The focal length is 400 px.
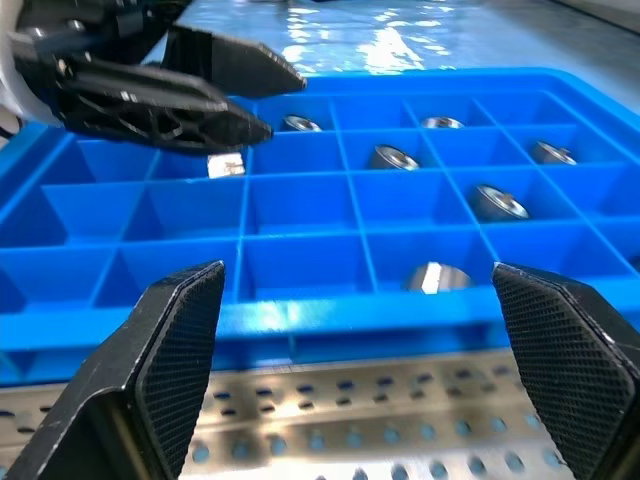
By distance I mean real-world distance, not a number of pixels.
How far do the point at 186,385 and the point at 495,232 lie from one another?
0.486 ft

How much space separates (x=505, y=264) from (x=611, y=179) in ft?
0.549

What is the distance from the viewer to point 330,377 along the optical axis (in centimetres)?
13.4

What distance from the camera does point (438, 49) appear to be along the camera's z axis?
0.492m

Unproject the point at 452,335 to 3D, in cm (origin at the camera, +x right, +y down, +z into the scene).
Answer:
(4.6, 3.2, 13.0)

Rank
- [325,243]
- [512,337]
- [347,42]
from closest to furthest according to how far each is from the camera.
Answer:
[512,337] < [325,243] < [347,42]

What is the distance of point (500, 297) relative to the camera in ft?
0.321

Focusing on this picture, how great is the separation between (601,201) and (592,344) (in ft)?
0.635

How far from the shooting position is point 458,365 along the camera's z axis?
0.441 ft

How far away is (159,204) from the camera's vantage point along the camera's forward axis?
0.205 m

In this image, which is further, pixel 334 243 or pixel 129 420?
pixel 334 243

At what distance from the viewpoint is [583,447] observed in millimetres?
67

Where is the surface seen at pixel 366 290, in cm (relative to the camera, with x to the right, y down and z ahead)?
(2.2, 2.1, 16.6)

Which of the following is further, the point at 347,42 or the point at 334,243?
the point at 347,42

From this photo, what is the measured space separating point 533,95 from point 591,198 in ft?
0.323

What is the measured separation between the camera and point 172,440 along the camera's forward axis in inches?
2.60

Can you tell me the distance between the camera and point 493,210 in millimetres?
196

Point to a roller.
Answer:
[225,166]
